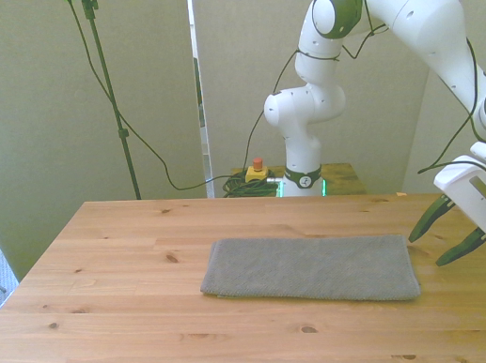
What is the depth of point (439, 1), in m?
0.64
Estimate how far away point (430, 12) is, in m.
0.65
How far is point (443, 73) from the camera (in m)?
0.74
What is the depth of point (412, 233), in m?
0.68
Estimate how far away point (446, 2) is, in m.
0.64
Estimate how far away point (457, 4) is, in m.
0.65
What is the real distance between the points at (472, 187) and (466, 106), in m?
0.22
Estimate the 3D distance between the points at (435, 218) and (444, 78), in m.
0.31
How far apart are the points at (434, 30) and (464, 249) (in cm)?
40.2
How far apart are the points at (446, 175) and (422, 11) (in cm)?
30.0
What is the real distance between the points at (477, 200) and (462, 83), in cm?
26.0
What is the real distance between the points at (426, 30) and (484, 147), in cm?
24.2
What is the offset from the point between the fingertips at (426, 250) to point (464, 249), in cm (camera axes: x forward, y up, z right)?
-1.2, 0.4, 6.6
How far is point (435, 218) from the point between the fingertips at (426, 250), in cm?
7.6
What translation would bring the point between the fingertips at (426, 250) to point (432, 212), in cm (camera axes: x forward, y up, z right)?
-3.9, 7.2, -0.7
